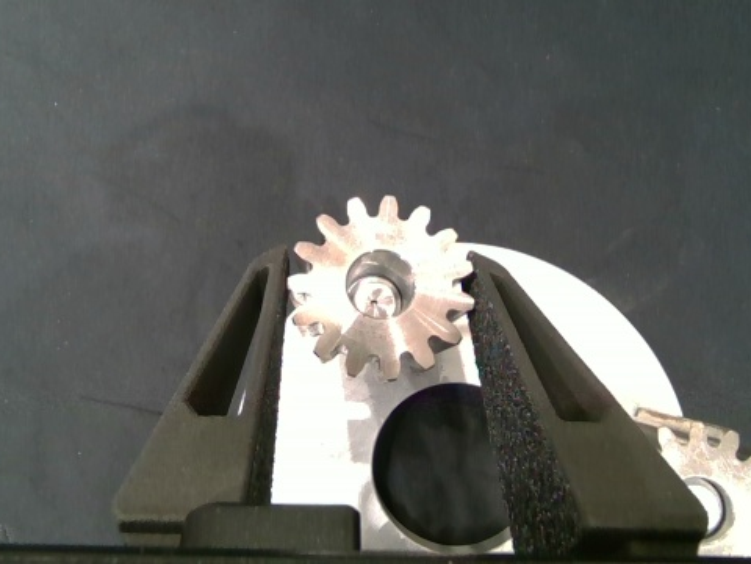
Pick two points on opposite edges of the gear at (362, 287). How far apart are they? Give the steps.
Actual size ≈ 3.4 cm
Edge pixels: (292, 291), (456, 284)
Apparent size = √((456 − 292)² + (291 − 284)²) = 164 px
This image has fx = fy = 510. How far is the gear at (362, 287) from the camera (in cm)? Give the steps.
Depth = focal length × actual size / apparent size = 510 × 3.4 / 164 = 10.6 cm
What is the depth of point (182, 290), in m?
0.173
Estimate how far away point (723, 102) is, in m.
0.169
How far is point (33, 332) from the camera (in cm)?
17.6
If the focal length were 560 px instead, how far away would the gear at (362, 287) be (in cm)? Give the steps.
Depth = focal length × actual size / apparent size = 560 × 3.4 / 164 = 11.6 cm
